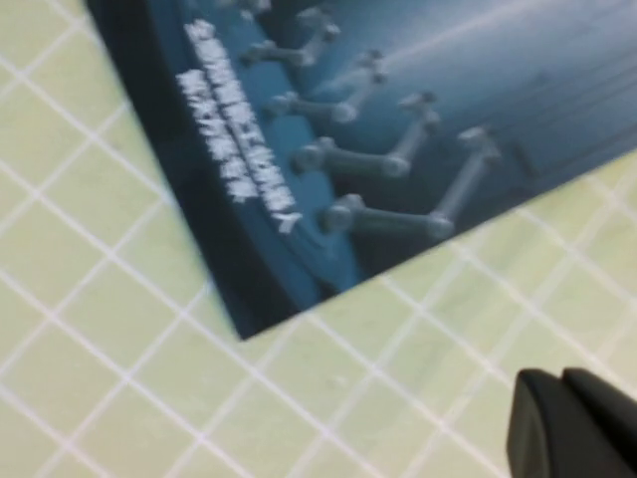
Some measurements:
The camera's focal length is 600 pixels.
<question>In this picture, how far from the camera is the spot at pixel (79,87)? I need it in mm. Reply in plain English.</question>
<answer>Depth: 327 millimeters.</answer>
<question>Given the spot at pixel (206,436) and the spot at pixel (623,122), return the one closer to the camera. Reply in plain English.</question>
<answer>Going with the spot at pixel (206,436).</answer>
<question>I need the actual distance from the spot at pixel (97,395) to the spot at pixel (79,87), not the on-screen one. I need it in mm. Reply in plain English.</question>
<answer>Roughly 163 millimeters in a straight line.</answer>
<question>What distance is the spot at pixel (97,395) from the camera at? I need it in mm. Reply in plain English.</question>
<answer>That's 310 millimeters.</answer>
<question>Estimate the true distance between the spot at pixel (206,436) and the spot at pixel (177,36). I need it in mm. Reply in plain English.</question>
<answer>Roughly 216 millimeters in a straight line.</answer>
<question>What depth does the camera see the spot at pixel (543,276) at? I need it in mm. Reply in plain English.</question>
<answer>That's 357 millimeters.</answer>
<question>Depth reading at the spot at pixel (177,36)? I need it in mm. Reply in plain English.</question>
<answer>Approximately 333 millimeters.</answer>
<question>Distance from the spot at pixel (623,122) to the spot at pixel (543,276)? I need it in mm. Reply in plain English.</question>
<answer>I'd say 109 millimeters.</answer>
